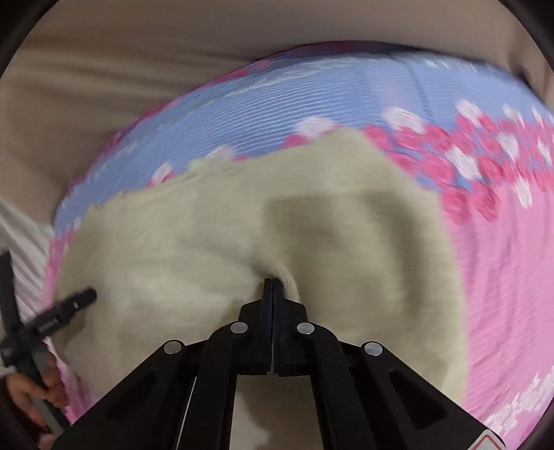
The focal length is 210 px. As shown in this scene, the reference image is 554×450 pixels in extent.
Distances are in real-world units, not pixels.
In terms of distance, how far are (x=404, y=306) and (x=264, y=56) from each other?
41.5 cm

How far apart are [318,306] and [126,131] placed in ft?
1.915

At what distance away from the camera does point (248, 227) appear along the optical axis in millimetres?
142

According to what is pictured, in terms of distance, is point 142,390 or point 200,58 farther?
point 200,58

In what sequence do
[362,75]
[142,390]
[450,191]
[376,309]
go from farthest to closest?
[362,75], [450,191], [376,309], [142,390]

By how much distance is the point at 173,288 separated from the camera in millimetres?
139

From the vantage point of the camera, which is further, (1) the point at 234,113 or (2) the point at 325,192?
(1) the point at 234,113

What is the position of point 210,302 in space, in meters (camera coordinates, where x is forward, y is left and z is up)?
(0.130, 0.044, -0.045)

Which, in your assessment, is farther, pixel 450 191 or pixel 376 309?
pixel 450 191

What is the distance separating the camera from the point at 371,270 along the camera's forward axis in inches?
4.47

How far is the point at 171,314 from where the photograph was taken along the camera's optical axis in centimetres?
13.1

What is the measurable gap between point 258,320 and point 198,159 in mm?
209

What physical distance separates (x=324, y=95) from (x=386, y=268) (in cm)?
19.5

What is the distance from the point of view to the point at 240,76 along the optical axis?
0.308m

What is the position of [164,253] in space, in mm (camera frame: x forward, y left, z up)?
(152, 90, -15)

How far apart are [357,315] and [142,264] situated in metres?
0.165

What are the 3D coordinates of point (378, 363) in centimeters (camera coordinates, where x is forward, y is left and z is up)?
(6.0, -3.6, -4.6)

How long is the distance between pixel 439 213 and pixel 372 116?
0.397 feet

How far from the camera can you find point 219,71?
311mm

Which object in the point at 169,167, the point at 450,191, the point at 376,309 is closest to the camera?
the point at 376,309

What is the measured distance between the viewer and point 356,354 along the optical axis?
7.1cm

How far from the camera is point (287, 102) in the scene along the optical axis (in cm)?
21.2

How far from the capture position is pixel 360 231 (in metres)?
0.122
